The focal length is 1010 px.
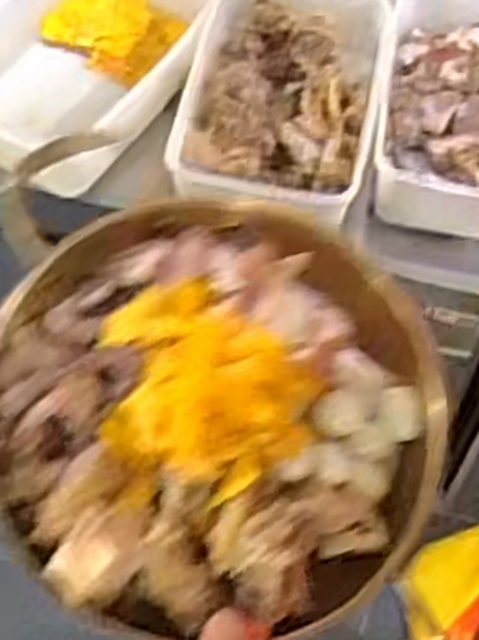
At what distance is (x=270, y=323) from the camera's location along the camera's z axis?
1.923 feet

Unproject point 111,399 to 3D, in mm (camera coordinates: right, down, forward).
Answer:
(-71, 44, 572)

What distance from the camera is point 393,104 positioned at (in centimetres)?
95.0

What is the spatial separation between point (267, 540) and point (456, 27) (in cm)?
64.3

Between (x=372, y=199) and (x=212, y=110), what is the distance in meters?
0.166

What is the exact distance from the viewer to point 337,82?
0.939m

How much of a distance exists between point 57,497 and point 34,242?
6.51 inches

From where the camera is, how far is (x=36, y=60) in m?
0.981

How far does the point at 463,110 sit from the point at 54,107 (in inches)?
15.18

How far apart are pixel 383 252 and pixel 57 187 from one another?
303 mm

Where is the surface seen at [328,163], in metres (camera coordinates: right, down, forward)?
(0.080, -0.140, 0.895)

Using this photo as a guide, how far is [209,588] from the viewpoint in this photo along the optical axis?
1.753ft

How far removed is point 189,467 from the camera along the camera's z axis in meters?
0.535

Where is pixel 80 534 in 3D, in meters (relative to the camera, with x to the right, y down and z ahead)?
(-0.081, 0.110, 0.528)

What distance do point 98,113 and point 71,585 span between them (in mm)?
536

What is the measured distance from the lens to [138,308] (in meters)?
0.593

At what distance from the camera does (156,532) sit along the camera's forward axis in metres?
0.531

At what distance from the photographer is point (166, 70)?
96.0cm
